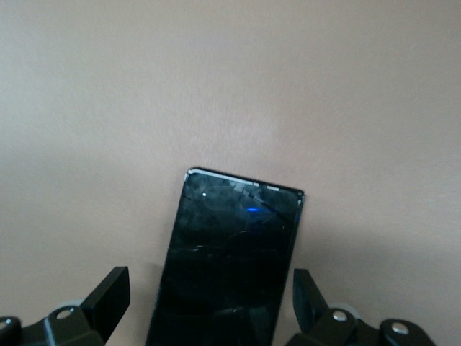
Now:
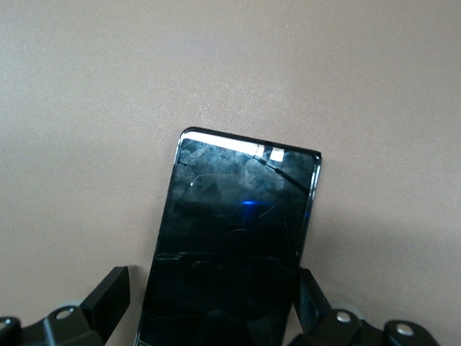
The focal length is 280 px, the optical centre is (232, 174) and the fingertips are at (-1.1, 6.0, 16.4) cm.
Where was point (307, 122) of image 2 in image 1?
[290, 161]
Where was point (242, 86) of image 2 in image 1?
[235, 130]
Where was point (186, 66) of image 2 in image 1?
[188, 112]
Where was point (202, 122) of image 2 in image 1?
[201, 160]
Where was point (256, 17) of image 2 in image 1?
[246, 71]
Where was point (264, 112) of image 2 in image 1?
[254, 152]
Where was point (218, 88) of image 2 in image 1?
[215, 131]
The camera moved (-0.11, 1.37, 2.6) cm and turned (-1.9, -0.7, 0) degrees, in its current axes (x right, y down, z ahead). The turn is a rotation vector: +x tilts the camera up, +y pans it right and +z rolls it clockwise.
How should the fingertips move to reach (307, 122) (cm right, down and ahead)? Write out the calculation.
Match in image 1: (290, 161)
Lens distortion: small
Corrected for the turn = (290, 161) rotated by (1.9, 0.7, 0) degrees = (294, 152)
Parallax in y = 152 - 122 = 30 px
Pixels from centre = 152 - 174 = -22 px
Depth = (focal length · move down - pixels from centre · move ahead) / parallax = (280 · 1.37 - (-22) · 2.6) / 30 = (383.6 - (-57.2)) / 30 = 440.8 / 30 = 14.7 cm
Right of the camera = (x - centre x) · depth / focal length = (307 - 232) · 14.7 / 280 = 3.9 cm
Down from the camera = (y - centre y) · depth / focal length = (122 - 174) · 14.7 / 280 = -2.7 cm
Offset = (right, down, depth) - fingertips = (3.9, -2.7, 14.7) - (-1.1, 6.0, 16.4) = (5.0, -8.7, -1.7) cm
Between the fingers? no
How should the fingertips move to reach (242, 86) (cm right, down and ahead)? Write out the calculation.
Match in image 1: (235, 130)
Lens distortion: small
Corrected for the turn = (235, 130) rotated by (1.9, 0.7, 0) degrees = (238, 120)
Parallax in y = 120 - 86 = 34 px
Pixels from centre = 120 - 174 = -54 px
Depth = (focal length · move down - pixels from centre · move ahead) / parallax = (280 · 1.37 - (-54) · 2.6) / 34 = (383.6 - (-140.4)) / 34 = 524 / 34 = 15.4 cm
Right of the camera = (x - centre x) · depth / focal length = (242 - 232) · 15.4 / 280 = 0.6 cm
Down from the camera = (y - centre y) · depth / focal length = (86 - 174) · 15.4 / 280 = -4.8 cm
Offset = (right, down, depth) - fingertips = (0.6, -4.8, 15.4) - (-1.1, 6.0, 16.4) = (1.7, -10.8, -1.0) cm
Between the fingers? no
